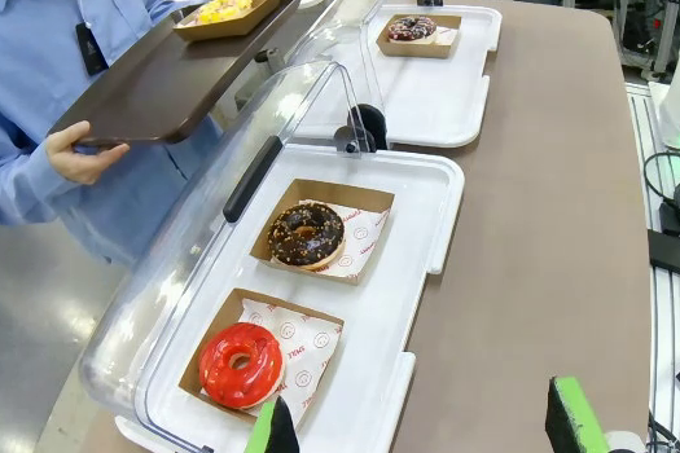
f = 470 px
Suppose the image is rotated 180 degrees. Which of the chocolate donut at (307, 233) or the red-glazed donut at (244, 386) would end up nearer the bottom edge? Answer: the chocolate donut
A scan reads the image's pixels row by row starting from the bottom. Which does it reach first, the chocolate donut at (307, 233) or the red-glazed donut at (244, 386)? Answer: the red-glazed donut
